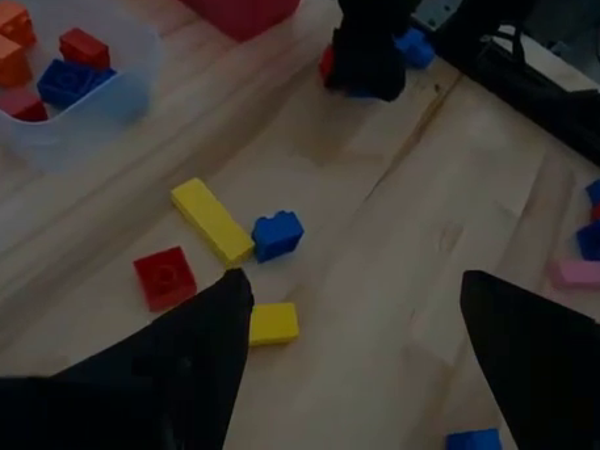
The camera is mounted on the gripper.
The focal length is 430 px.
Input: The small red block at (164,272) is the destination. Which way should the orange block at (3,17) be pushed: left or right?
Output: right
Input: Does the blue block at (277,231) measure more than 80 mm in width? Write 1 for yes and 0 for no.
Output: 0
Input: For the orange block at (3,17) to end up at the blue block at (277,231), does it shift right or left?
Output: right
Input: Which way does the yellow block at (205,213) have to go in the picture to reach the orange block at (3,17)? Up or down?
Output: up
